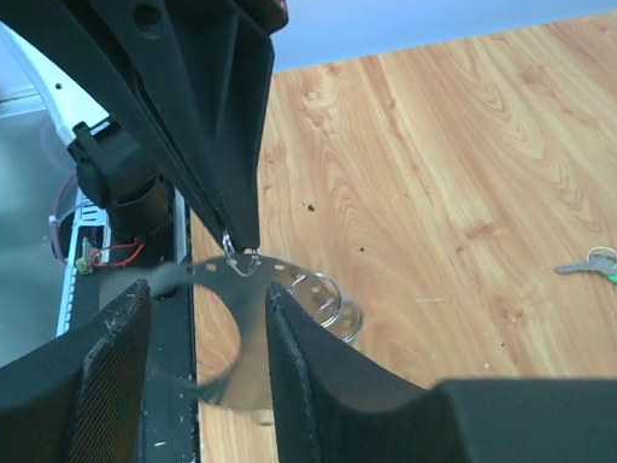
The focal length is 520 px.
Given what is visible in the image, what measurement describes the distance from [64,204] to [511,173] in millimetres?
495

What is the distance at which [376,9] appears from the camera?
74.4cm

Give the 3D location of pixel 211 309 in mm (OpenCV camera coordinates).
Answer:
(-92, 73, 482)

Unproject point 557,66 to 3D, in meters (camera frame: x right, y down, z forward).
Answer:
(0.302, -0.203, 0.686)

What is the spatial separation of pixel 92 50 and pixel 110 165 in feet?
1.00

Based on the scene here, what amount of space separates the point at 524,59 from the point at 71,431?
2.427 feet

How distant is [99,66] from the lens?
0.479 feet

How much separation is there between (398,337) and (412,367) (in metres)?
0.03

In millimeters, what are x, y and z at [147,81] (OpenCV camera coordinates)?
(-47, -44, 147)

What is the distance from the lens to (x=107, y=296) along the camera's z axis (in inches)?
19.29

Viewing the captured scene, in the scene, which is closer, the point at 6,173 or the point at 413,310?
the point at 413,310

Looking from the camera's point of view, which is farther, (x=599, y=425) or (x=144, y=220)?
(x=144, y=220)

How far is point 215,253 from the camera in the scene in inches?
20.55

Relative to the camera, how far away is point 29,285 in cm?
50.1

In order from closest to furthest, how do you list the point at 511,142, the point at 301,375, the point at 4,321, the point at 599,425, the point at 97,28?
1. the point at 599,425
2. the point at 301,375
3. the point at 97,28
4. the point at 4,321
5. the point at 511,142

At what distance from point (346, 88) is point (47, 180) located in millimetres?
397

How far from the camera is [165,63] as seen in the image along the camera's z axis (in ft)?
0.47

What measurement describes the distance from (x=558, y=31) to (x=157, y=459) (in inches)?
28.07

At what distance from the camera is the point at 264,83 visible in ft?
0.62

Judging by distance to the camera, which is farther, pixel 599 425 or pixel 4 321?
pixel 4 321

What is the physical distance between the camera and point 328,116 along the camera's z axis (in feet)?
2.13

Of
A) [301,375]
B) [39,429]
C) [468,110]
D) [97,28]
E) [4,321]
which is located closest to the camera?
[39,429]

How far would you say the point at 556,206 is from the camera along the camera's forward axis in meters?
0.55
